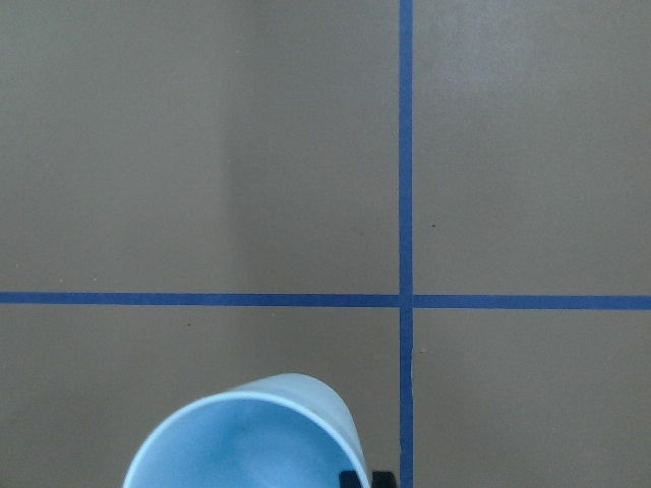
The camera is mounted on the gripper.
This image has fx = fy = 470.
real distance the surface at 394,59 to the surface at 254,257 - 18.9 cm
the surface at 619,19 distance from viewpoint - 33.5 cm
the surface at 648,179 depth from viewpoint - 33.2 cm
the surface at 394,59 z distance from camera - 36.1 cm
the surface at 505,130 depth value - 34.8 cm
